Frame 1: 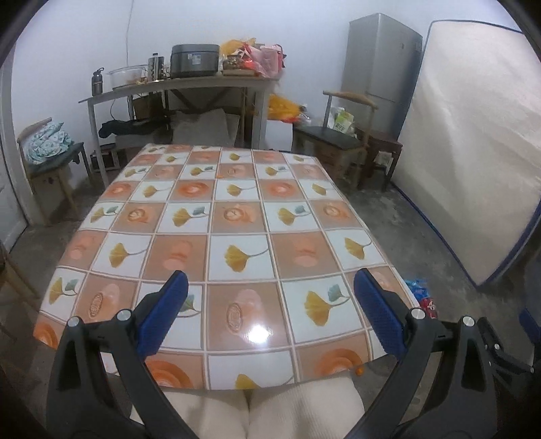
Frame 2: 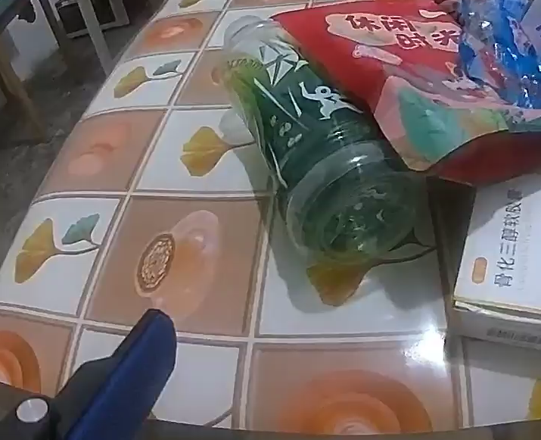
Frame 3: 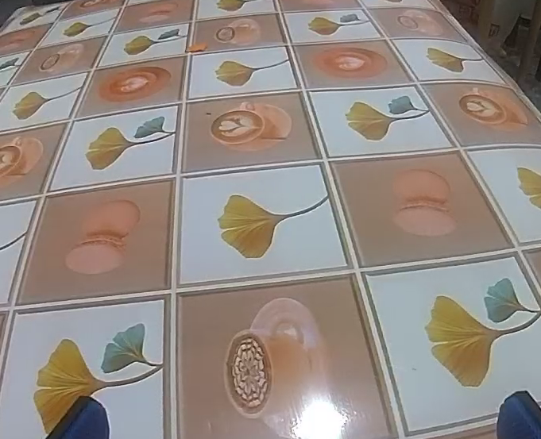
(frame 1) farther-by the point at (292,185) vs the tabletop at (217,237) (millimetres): 164
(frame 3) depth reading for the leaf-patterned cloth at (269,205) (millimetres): 300
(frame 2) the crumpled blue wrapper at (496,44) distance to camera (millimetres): 232
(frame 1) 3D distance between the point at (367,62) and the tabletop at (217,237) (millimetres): 2040
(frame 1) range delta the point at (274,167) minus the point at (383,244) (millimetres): -503
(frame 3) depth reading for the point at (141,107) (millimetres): 394
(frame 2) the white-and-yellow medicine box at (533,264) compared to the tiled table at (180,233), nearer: white-and-yellow medicine box
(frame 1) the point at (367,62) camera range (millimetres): 1388
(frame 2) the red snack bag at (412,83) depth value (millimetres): 209
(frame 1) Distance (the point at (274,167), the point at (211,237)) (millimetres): 315
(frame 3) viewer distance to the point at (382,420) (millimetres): 198
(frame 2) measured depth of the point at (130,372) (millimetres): 94
